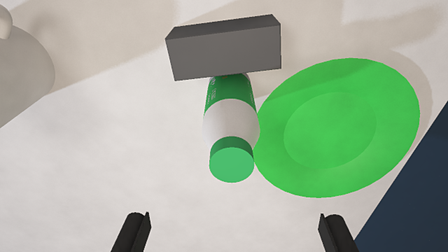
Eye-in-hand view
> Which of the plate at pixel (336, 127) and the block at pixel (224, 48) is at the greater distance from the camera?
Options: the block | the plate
the plate
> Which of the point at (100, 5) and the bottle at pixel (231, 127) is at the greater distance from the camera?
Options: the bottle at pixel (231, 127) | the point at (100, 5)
the point at (100, 5)
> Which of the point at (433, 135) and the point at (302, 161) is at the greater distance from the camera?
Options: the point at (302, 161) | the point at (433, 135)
the point at (433, 135)
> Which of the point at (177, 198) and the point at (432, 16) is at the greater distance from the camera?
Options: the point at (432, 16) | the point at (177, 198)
the point at (177, 198)
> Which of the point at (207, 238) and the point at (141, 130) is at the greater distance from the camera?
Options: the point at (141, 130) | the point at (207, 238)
the point at (207, 238)
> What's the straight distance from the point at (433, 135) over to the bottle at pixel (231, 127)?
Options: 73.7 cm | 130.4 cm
130.4 cm
